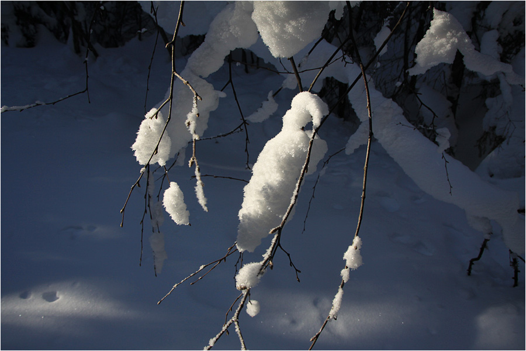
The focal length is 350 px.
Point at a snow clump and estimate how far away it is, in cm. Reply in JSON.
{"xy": [280, 171], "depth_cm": 49.2}
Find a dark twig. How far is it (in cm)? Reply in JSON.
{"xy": [239, 109], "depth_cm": 69.6}
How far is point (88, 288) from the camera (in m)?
0.909
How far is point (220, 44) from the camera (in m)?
0.622
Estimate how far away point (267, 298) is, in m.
0.948
